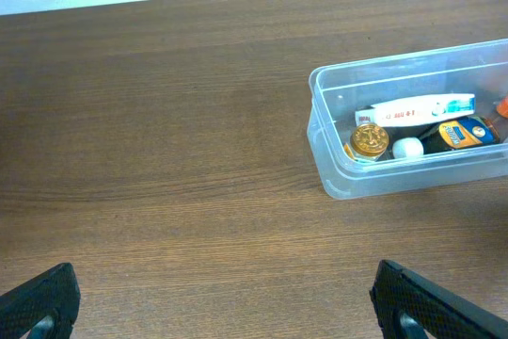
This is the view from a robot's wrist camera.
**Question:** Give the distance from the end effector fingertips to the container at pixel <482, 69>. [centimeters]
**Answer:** 44.4 centimetres

